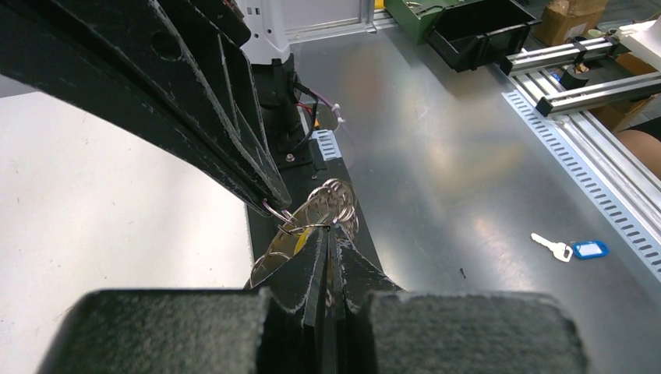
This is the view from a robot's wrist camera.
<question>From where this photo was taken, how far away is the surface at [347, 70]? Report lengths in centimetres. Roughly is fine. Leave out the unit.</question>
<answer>69</answer>
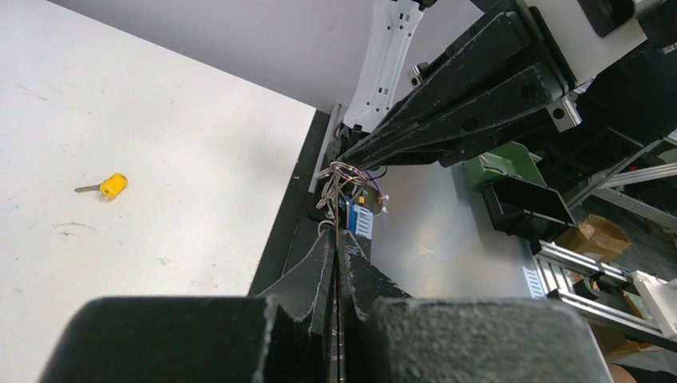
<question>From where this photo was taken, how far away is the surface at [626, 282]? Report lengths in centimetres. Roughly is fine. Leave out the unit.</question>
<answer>78</answer>
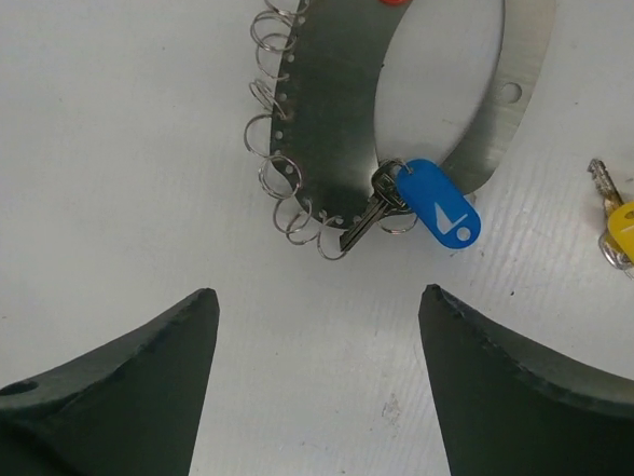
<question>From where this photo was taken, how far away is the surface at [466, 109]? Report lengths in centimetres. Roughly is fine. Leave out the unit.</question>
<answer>22</answer>
